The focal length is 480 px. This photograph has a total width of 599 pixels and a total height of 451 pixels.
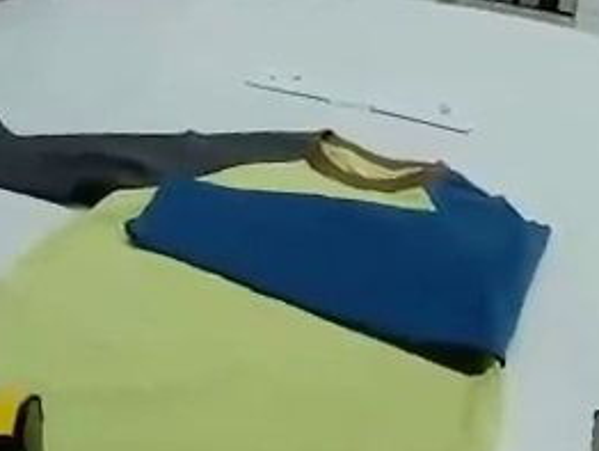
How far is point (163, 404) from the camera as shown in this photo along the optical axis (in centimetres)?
25.2

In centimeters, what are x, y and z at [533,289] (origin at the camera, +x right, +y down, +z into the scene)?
(16.6, 4.9, 31.3)

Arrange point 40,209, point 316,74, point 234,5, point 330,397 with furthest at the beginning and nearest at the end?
point 234,5 > point 316,74 > point 40,209 > point 330,397

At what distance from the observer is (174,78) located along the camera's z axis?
2.086ft

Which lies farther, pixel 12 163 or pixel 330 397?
pixel 12 163

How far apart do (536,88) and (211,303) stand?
518mm

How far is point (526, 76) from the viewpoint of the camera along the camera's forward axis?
60.3cm

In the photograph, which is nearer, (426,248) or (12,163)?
(426,248)

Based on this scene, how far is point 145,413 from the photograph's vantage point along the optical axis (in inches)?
9.75

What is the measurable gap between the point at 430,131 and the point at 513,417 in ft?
1.09

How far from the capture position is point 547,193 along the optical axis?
39.9cm

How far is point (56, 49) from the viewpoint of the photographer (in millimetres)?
810

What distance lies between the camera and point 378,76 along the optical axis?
1.999 feet

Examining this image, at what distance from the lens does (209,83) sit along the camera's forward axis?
61.5 centimetres

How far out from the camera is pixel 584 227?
0.36 meters

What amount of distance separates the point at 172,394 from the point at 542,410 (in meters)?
0.21

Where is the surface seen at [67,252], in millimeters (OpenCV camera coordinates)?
(-182, 25, 349)

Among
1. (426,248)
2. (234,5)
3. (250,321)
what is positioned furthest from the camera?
(234,5)

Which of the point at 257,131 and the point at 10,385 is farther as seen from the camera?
the point at 257,131

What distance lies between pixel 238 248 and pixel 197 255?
0.03m

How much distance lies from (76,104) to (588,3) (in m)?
2.15

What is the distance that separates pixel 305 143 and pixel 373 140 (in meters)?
0.07

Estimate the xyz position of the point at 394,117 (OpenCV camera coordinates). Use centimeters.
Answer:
(10.5, -11.8, 51.8)
